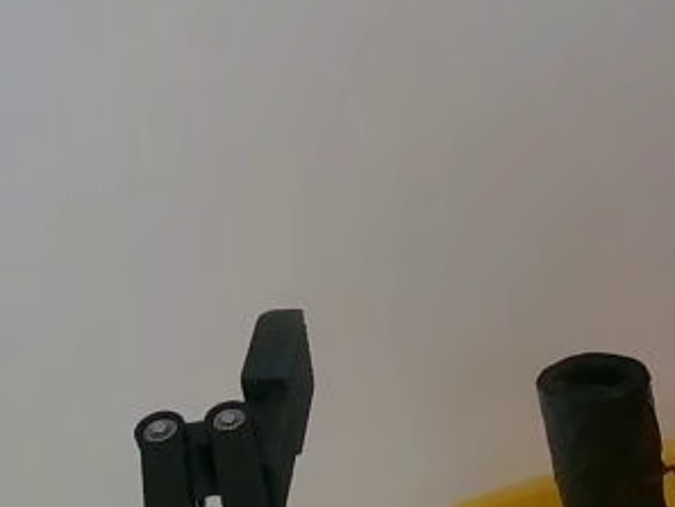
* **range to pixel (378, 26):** 0.44 m
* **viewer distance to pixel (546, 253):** 0.48 m
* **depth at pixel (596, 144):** 0.46 m
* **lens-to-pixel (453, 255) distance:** 0.48 m
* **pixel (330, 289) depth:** 0.48 m
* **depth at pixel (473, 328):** 0.49 m
